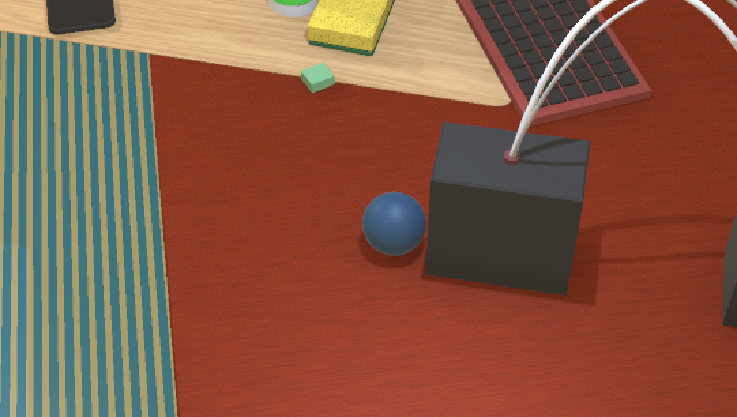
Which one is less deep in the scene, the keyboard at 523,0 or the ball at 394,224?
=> ball
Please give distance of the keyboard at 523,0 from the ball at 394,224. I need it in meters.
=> 0.36
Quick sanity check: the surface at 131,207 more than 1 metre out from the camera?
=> Yes
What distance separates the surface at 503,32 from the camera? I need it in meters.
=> 1.44
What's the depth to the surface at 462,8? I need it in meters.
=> 1.48
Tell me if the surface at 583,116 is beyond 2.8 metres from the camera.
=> No
